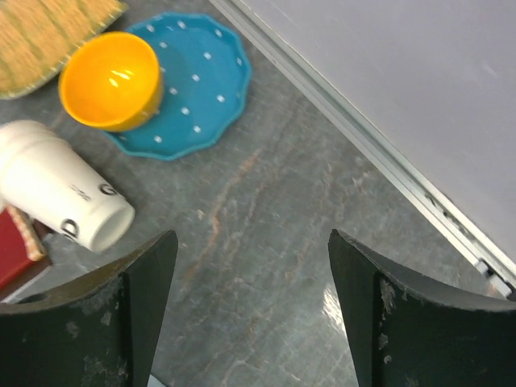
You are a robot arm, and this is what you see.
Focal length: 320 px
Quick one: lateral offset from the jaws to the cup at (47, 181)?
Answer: The off-center distance of the cup at (47, 181) from the gripper centerline is 0.202 m to the left.
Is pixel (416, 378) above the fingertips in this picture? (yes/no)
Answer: No.
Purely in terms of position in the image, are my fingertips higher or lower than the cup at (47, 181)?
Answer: In the image, the fingertips appear lower than the cup at (47, 181).
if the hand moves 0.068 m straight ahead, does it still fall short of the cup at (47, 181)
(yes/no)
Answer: Yes
